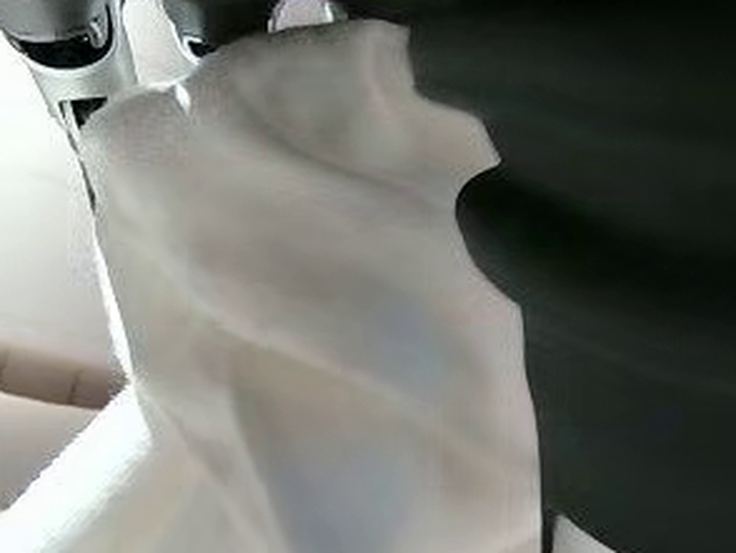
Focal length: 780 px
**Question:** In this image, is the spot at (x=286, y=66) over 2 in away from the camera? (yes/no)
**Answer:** yes

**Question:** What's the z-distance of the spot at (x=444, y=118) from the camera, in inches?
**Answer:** approximately 3.5 in

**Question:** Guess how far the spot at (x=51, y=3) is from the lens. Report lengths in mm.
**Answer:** approximately 104 mm

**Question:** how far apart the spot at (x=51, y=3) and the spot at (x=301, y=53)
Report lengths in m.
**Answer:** approximately 0.035 m

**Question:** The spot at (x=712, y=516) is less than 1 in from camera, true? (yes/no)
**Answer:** no

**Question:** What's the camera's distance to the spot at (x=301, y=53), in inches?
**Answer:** approximately 3.8 in

